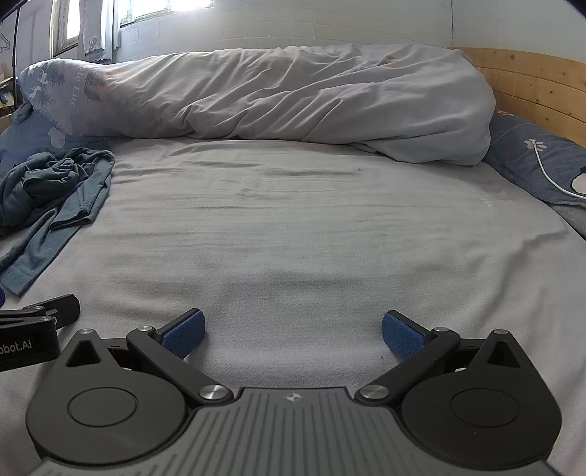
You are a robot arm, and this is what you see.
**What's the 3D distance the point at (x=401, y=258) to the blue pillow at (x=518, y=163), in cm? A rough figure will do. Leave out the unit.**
51

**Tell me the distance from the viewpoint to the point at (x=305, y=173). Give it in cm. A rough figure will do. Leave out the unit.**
35

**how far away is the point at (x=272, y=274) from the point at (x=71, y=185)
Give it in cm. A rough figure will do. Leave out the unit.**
32

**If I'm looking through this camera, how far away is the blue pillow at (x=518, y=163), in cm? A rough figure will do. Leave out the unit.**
42

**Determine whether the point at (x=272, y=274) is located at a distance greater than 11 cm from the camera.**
yep

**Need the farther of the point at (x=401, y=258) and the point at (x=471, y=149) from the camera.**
point at (x=471, y=149)

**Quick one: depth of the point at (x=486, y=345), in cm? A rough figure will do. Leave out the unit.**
7

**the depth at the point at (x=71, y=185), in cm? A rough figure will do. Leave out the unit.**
28

